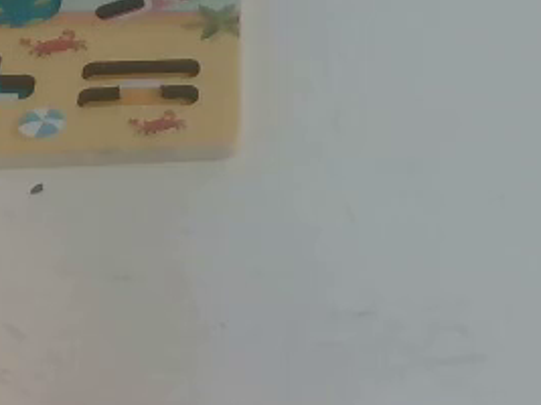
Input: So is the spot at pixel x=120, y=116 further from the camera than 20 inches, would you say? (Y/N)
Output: N
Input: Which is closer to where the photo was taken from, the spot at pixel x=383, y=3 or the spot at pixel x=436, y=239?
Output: spot at pixel x=436, y=239
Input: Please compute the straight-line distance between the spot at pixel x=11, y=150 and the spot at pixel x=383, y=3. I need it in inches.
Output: 5.4
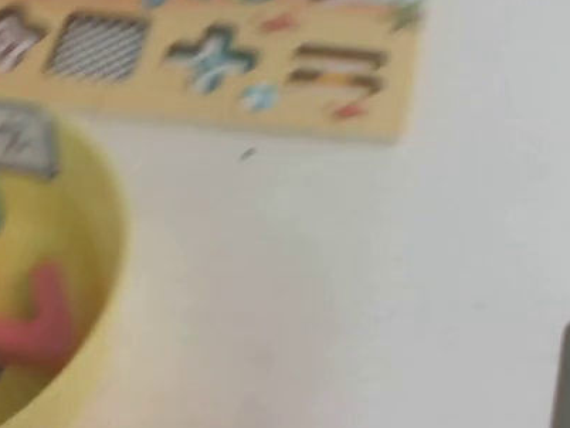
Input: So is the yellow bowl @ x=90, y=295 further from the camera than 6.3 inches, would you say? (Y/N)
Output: Y
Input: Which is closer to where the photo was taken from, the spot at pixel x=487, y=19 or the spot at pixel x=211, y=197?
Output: spot at pixel x=211, y=197
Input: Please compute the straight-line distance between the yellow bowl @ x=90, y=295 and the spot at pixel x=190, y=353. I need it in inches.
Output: 1.4
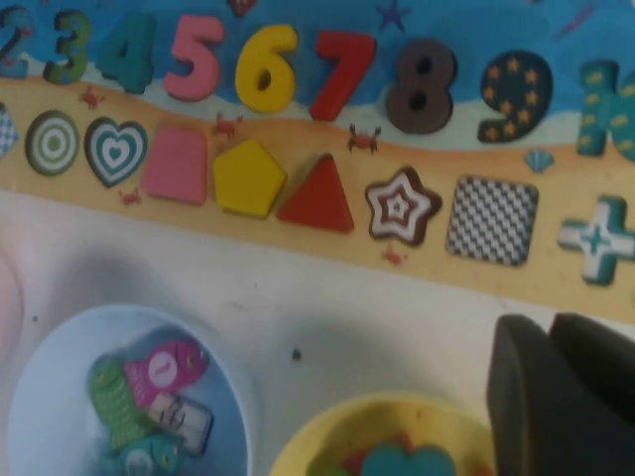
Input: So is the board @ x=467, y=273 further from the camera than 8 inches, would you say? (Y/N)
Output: Y
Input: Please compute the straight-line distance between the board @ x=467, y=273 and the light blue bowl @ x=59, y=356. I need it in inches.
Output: 7.8
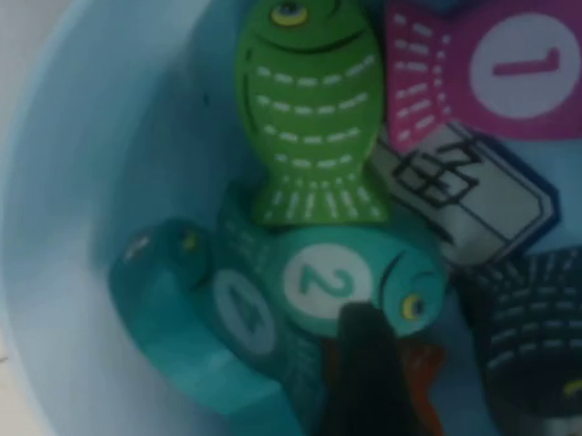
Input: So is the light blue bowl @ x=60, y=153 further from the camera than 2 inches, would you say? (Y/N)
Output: Y
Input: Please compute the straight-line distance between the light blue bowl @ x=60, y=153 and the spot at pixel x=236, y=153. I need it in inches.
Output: 1.5
